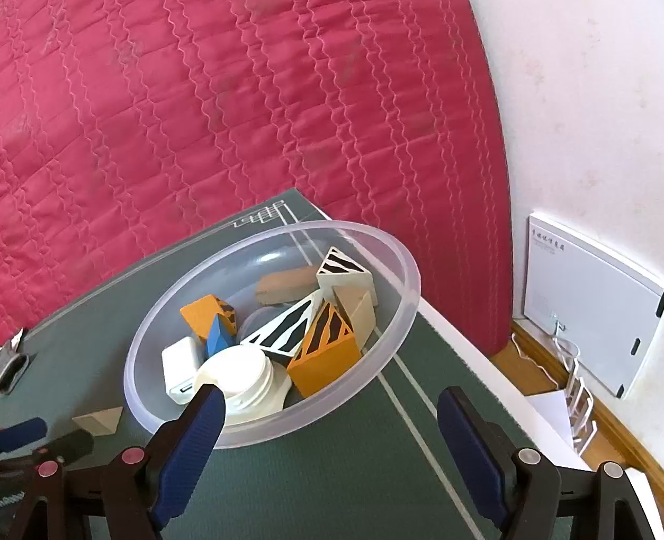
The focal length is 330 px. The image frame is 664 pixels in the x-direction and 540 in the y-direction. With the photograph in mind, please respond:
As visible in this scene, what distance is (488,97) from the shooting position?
0.592 meters

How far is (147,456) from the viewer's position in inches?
2.52

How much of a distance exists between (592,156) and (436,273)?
44.3cm

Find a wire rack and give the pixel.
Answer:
(577, 403)

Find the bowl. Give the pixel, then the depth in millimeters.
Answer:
(143,365), 208 millimeters

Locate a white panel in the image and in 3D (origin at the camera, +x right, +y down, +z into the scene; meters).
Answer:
(593, 312), at (0.596, 0.081, 0.562)

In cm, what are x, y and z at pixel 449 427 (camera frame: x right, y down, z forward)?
(3.9, 5.1, 9.3)

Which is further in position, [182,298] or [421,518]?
[182,298]

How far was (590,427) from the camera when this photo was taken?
1.916 feet

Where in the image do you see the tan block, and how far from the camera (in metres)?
(98,421), 0.188 metres

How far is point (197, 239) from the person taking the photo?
1.588ft

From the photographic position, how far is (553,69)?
17.21 inches

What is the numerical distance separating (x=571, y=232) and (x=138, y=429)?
31.73 inches

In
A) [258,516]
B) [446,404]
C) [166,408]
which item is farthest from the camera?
[166,408]

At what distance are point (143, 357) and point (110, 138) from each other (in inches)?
16.27

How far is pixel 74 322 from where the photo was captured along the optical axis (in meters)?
0.391

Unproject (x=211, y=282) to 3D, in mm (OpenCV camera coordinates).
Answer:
(-114, 10, 294)

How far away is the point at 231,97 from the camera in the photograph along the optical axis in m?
0.462

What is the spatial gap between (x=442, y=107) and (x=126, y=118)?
57.6cm

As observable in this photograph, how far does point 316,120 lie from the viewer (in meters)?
0.522

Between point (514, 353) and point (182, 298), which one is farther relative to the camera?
point (514, 353)
